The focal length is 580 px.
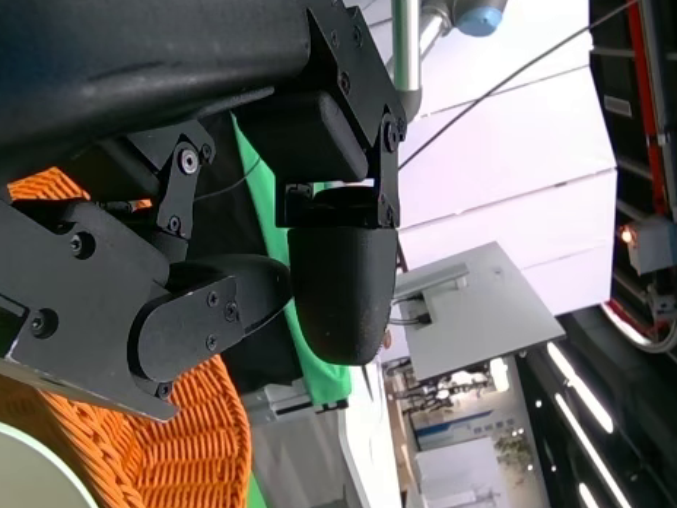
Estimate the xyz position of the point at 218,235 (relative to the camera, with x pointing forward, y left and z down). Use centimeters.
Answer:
(86.7, 18.4, -2.8)

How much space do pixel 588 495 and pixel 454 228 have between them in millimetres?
3652

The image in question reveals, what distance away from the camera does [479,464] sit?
14.859 ft

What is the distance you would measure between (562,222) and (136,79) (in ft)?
7.53

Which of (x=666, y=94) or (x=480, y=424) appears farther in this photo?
(x=480, y=424)

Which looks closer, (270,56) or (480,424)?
(270,56)

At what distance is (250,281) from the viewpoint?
0.13 metres

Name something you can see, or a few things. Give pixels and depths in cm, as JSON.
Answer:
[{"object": "basket wall", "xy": [197, 457], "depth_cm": 43.6}]

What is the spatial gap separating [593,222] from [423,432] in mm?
2788

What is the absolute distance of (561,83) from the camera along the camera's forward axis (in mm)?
1948

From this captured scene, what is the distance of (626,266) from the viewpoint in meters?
4.63

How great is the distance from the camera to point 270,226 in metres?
0.90

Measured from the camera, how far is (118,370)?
9.3 centimetres

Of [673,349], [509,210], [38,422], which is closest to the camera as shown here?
[38,422]

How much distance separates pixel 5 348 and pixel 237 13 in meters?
0.06

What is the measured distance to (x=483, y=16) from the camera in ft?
4.99

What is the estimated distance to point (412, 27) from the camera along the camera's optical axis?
1.33m

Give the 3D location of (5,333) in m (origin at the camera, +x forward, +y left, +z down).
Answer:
(0.077, 0.045, 0.011)
